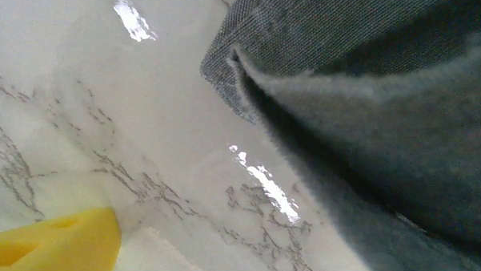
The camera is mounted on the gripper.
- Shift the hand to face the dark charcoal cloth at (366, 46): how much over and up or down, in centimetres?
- right: 2.1 centimeters and up: 5.6 centimeters
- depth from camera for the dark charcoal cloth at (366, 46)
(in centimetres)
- ~6.1 centimeters
